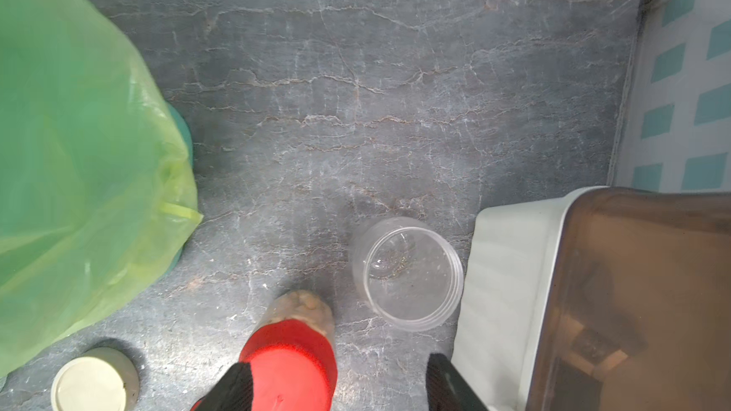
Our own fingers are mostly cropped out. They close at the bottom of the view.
[request] Is the red lid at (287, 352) sitting left or right of the fingertips?
[reply] left
[request] how far ahead of the gripper tips is the red lid along its axis
(Unit: cm) No need to be exact. Leave out the unit.
[reply] 6
